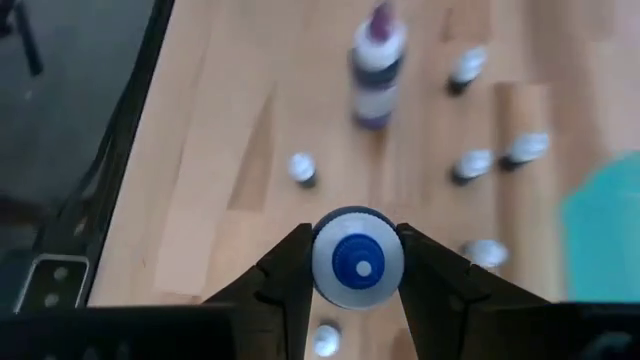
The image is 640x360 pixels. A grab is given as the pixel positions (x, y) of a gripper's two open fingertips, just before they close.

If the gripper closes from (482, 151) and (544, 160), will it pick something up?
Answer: Yes

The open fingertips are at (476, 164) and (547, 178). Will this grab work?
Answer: No

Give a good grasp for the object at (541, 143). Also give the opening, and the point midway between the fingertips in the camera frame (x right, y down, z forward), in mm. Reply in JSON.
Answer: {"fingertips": [[509, 137], [517, 180]], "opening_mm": 35, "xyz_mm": [144, -18, 247]}

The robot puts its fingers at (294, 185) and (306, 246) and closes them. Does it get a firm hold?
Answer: No

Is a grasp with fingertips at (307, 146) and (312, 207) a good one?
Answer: Yes

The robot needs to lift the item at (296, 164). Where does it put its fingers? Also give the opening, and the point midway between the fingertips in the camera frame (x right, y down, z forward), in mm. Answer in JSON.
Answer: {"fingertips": [[283, 188], [327, 165]], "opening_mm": 39, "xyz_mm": [-16, -4, 257]}

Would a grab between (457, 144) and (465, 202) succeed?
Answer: Yes

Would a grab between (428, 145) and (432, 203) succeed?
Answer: No

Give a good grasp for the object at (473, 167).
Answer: [[460, 150], [465, 194]]

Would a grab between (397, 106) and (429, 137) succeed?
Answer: No

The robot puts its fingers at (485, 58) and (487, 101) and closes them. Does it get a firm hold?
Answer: No

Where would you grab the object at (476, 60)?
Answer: [[452, 63], [469, 99]]

